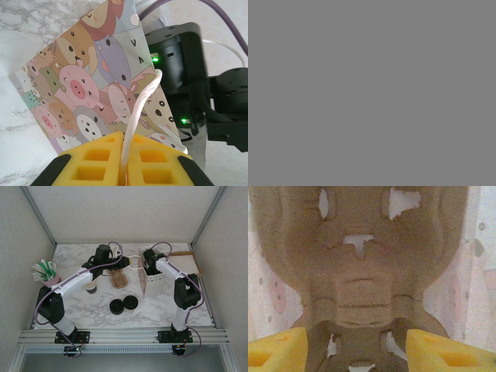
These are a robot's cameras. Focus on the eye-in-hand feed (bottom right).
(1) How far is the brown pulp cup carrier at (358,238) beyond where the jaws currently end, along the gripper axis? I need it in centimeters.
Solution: 6.7 cm.
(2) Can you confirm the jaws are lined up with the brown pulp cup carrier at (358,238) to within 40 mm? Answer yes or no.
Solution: Yes.
